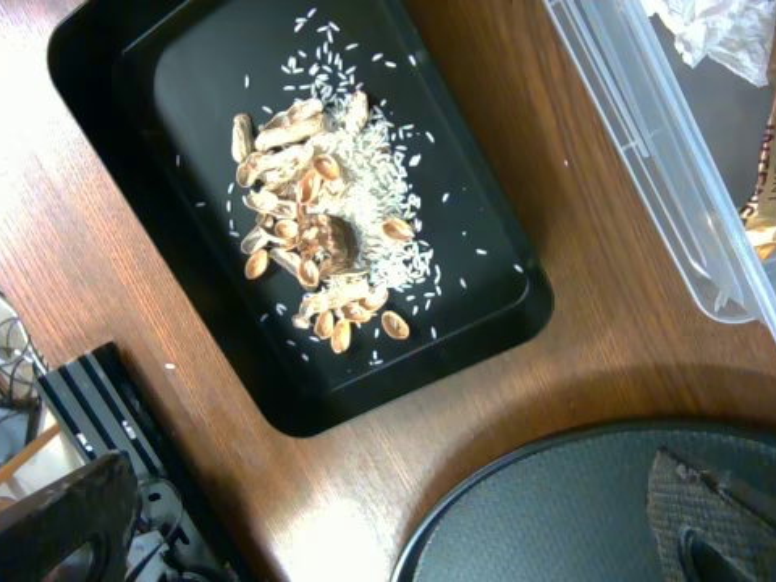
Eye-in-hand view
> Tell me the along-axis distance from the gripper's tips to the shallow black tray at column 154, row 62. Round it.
27 cm.
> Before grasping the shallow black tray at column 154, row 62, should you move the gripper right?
No.
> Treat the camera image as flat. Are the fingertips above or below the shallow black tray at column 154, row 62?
Below.
